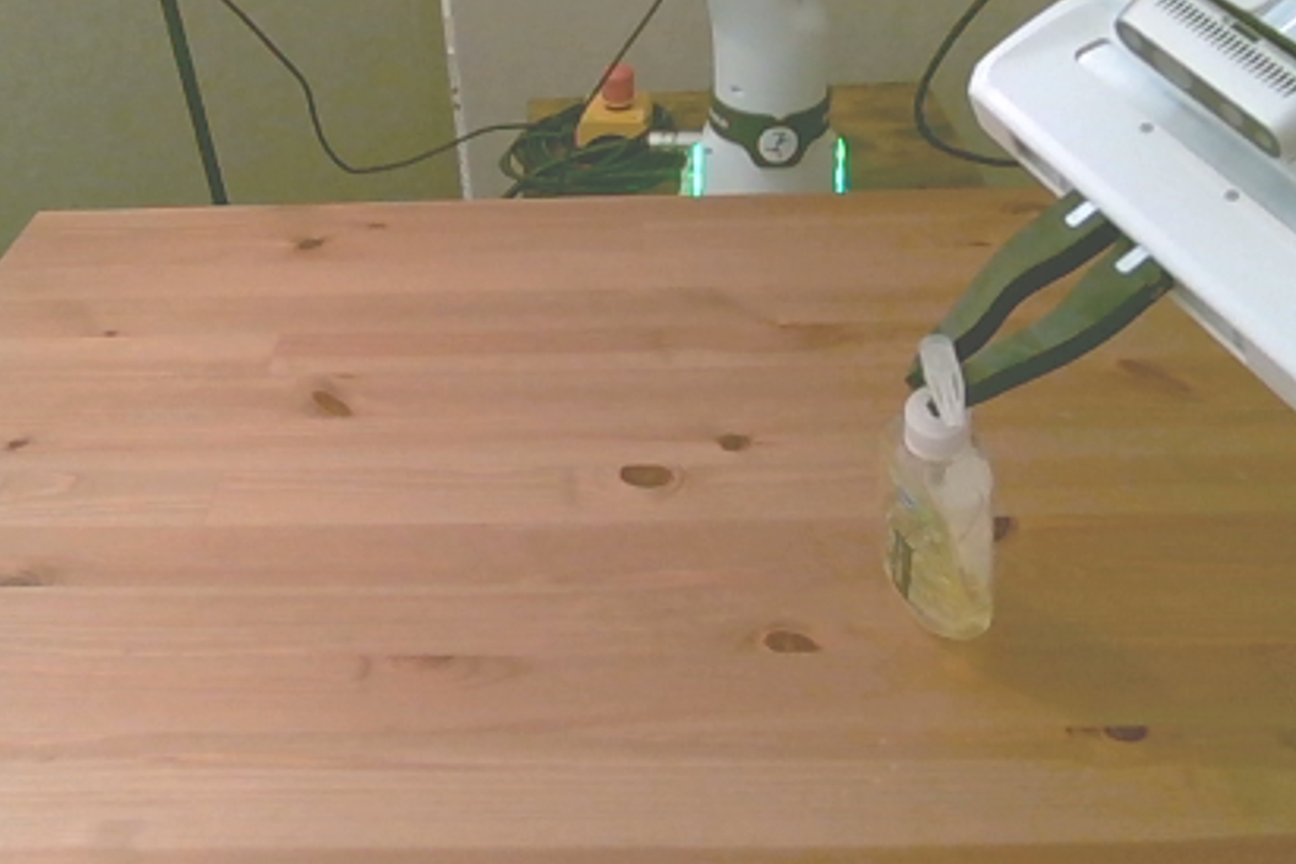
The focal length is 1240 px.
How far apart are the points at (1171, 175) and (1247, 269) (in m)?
0.050
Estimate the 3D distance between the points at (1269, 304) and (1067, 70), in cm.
13.4
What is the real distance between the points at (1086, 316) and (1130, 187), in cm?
5.4
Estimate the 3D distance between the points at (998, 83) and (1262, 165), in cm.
11.1
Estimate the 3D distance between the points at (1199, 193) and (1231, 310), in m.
0.050
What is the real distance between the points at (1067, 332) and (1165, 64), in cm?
11.8
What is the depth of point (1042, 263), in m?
0.496
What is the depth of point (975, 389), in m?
0.501
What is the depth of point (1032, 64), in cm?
53.1
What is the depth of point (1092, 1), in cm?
52.3
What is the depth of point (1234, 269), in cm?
45.1
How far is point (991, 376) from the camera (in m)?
0.497
